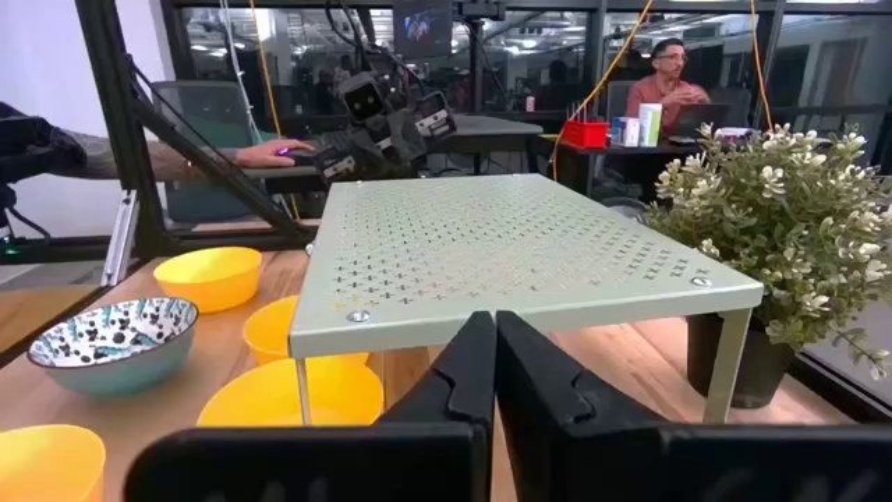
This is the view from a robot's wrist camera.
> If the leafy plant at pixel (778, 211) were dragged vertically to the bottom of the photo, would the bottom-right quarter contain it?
Yes
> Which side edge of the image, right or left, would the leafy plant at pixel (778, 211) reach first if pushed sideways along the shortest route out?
Right
